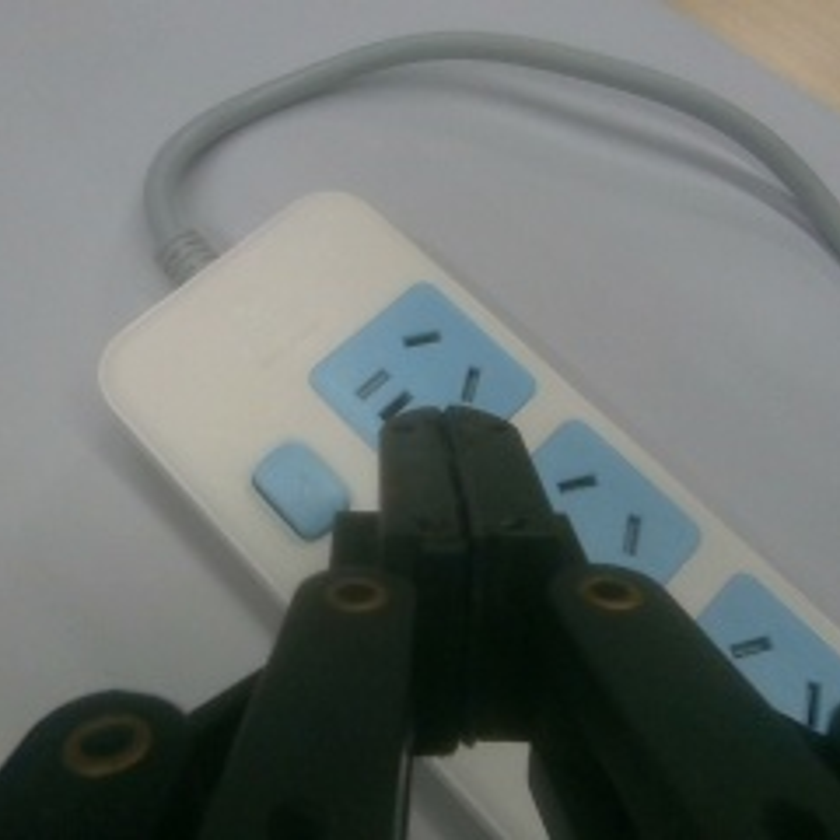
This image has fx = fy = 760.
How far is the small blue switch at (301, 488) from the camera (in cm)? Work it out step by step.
Physical span ≈ 1.2 cm
Endpoints: (278, 509), (327, 465)
Span in pixels = √((327 - 278)² + (509 - 465)²) = 66 px
Distance = focal length · physical span / span in pixels = 760 · 1.2 / 66 = 13.8 cm
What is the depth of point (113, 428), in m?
0.175
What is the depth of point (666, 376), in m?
0.187
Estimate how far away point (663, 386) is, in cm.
18.6
